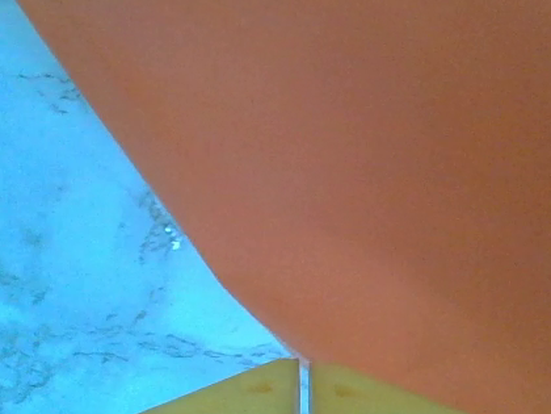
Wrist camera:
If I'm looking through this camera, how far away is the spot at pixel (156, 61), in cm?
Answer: I'd estimate 17.0 cm.
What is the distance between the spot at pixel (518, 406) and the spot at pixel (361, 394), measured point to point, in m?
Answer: It comes to 0.118 m.
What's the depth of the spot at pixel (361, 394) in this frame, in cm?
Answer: Its depth is about 7.7 cm.
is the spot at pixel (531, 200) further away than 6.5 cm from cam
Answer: Yes.
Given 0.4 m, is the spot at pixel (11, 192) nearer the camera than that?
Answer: Yes.
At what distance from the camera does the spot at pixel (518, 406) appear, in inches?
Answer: 6.6 in.
